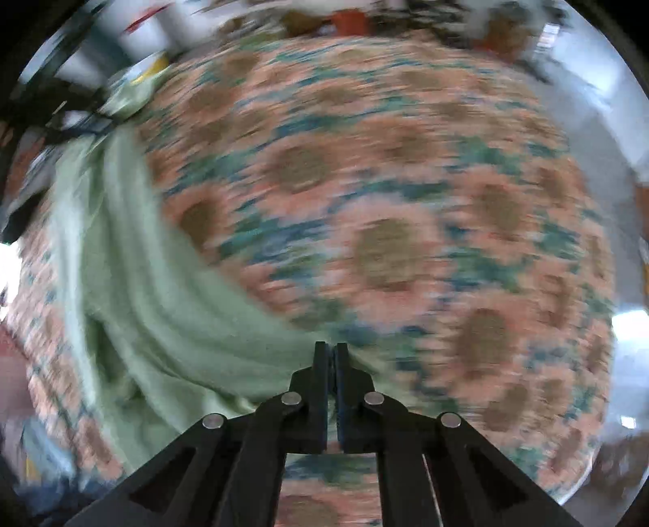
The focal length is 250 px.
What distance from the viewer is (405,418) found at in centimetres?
6.8

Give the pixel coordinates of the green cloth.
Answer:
[162,324]

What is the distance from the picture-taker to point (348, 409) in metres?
0.08

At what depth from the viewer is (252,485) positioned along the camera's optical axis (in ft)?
0.14

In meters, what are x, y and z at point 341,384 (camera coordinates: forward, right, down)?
(0.092, 0.007, 0.042)

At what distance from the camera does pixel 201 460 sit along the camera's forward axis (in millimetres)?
48

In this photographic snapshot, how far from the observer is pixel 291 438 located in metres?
0.06

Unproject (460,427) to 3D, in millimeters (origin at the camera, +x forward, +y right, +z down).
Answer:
(61, 44, 48)

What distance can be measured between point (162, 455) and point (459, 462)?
82 mm

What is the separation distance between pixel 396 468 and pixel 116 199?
0.29 m

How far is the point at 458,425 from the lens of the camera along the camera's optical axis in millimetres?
62

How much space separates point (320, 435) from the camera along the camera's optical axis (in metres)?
0.07

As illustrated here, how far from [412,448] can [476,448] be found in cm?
2.2

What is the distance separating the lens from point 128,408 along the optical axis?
0.14 metres
